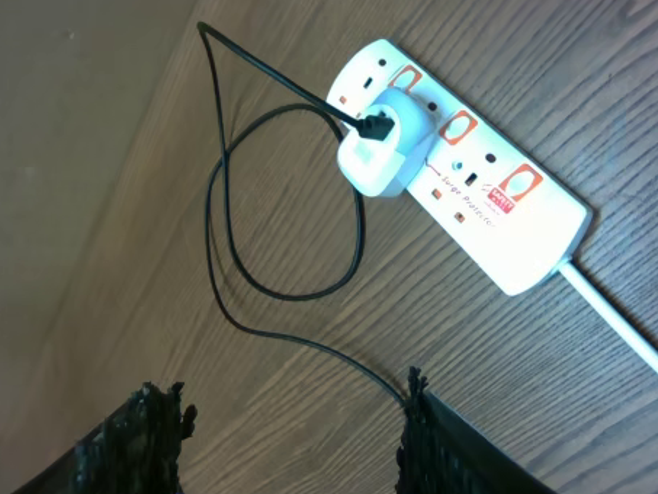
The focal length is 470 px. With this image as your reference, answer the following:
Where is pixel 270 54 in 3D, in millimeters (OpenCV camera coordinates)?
(-57, -188, 455)

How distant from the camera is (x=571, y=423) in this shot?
30.2 cm

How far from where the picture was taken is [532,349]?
315mm

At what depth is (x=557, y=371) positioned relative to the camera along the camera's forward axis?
0.306 metres

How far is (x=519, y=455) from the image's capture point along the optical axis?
1.056 feet

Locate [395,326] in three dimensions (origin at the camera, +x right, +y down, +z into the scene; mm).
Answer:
(52, 62, 376)

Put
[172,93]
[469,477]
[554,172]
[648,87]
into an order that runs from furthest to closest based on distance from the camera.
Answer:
1. [172,93]
2. [554,172]
3. [648,87]
4. [469,477]

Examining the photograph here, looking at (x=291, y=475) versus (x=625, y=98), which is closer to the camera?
(x=625, y=98)

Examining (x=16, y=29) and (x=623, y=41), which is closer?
(x=623, y=41)

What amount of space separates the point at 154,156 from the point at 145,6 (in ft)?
0.575

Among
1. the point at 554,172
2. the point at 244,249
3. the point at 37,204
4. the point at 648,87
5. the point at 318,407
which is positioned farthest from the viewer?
the point at 37,204

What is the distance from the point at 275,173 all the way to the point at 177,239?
17.9cm

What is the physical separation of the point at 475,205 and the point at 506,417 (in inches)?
5.70

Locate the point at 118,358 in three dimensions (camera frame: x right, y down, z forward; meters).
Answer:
(-0.305, 0.161, 0.662)

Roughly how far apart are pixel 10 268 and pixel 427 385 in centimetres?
63.4

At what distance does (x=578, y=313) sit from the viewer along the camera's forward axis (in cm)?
29.7

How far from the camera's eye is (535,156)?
1.009 feet

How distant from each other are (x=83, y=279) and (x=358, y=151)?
0.593 metres

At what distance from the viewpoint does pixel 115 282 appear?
0.663 metres

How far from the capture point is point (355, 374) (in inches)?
15.87

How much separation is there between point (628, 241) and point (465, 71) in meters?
0.151

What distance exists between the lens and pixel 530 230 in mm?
288

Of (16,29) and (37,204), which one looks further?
(37,204)
